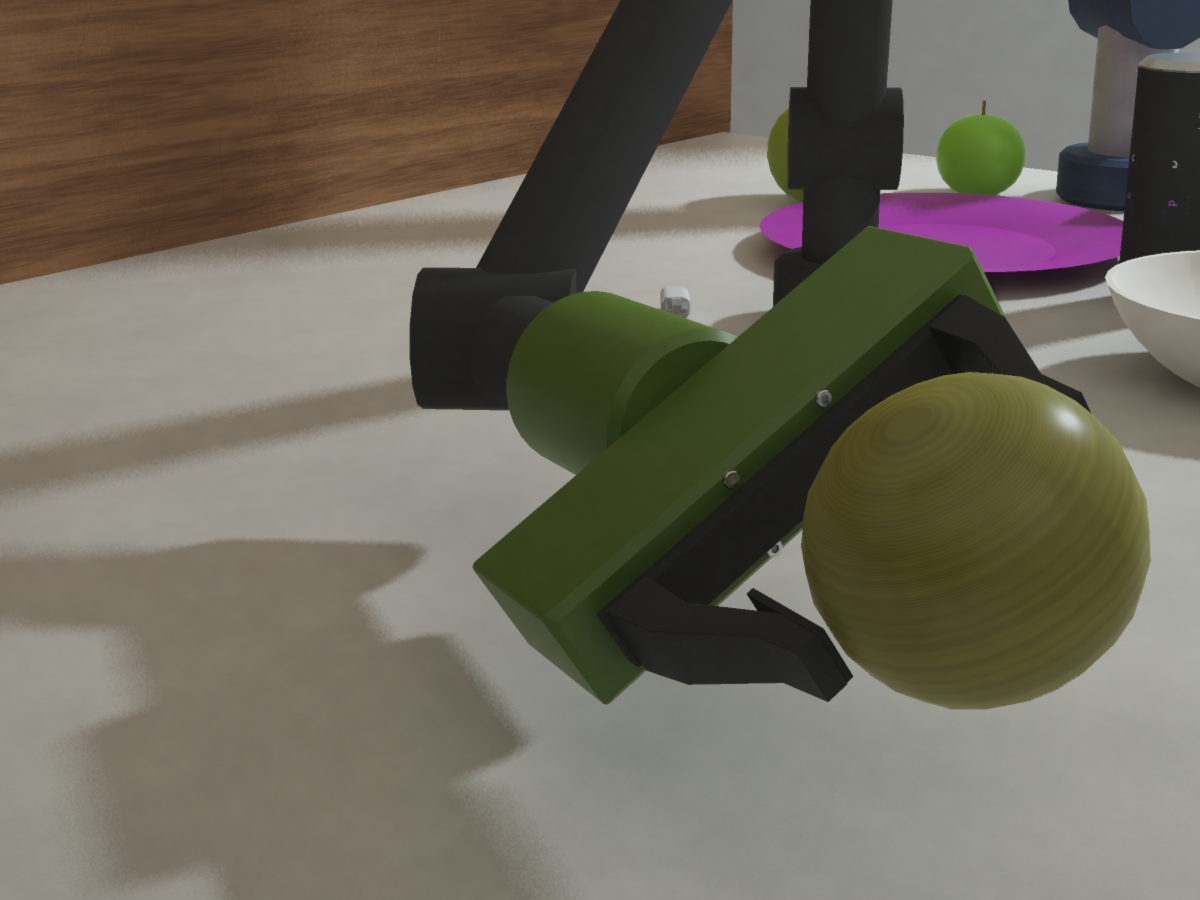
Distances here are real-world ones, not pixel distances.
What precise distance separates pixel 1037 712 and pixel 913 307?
0.129m

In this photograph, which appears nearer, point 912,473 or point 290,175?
point 912,473

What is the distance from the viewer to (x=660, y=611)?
416 millimetres

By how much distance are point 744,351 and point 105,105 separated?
0.668m

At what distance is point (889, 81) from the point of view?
13.812 feet

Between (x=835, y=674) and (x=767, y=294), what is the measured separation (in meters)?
0.592

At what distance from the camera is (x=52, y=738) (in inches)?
19.03

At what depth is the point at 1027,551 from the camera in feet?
1.134

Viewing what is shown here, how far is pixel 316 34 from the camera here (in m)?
1.138

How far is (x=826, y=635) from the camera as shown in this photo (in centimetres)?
38.2

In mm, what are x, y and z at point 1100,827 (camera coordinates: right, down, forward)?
(130, 98, 435)

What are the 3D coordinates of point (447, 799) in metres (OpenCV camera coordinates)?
(-0.041, 0.094, 0.450)

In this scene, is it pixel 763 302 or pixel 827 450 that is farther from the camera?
pixel 763 302

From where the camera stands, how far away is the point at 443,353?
0.597 meters

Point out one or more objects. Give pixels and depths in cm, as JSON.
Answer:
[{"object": "plug", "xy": [675, 301], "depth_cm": 90.1}]

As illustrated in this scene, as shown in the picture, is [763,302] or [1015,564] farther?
[763,302]

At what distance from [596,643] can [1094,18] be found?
88.2 cm

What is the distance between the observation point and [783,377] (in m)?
0.459
